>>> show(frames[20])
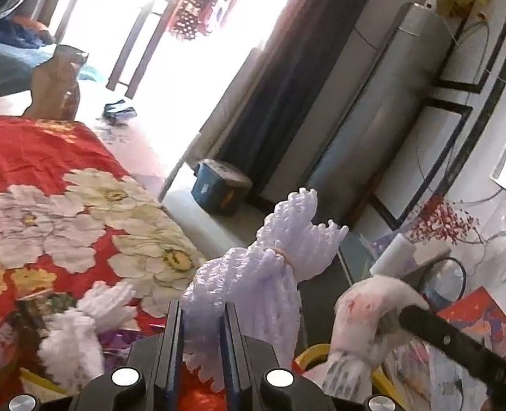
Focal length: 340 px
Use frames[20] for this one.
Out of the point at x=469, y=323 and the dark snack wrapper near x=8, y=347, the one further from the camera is the point at x=469, y=323.
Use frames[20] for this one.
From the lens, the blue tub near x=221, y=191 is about 194.6 centimeters away.
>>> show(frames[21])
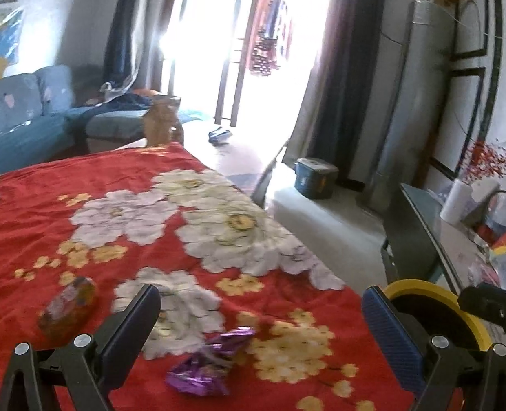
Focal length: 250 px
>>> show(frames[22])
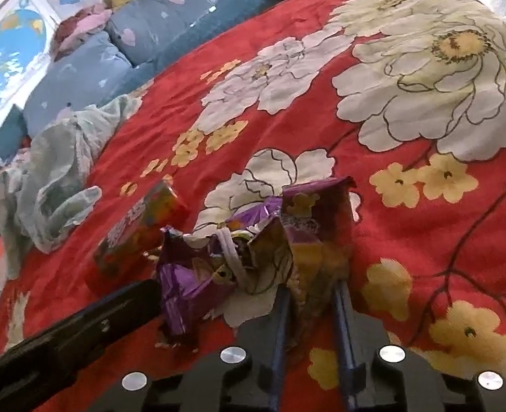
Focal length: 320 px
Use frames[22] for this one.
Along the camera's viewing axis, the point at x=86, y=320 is 12.4 centimeters out.
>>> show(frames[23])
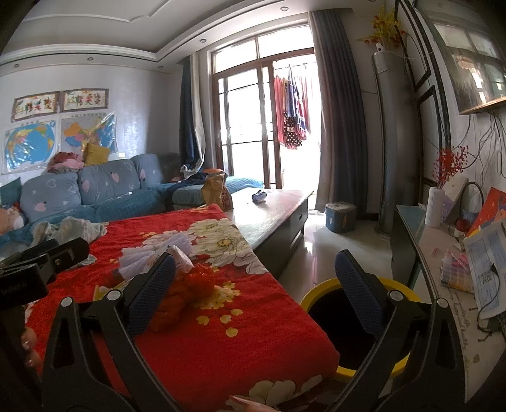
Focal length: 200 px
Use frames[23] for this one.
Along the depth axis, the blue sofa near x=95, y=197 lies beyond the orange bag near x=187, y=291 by 169.2 centimeters.
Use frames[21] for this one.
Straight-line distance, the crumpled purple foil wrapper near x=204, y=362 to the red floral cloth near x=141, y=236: 18.7 centimeters.
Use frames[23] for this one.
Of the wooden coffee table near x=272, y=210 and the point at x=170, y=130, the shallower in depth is the wooden coffee table near x=272, y=210.
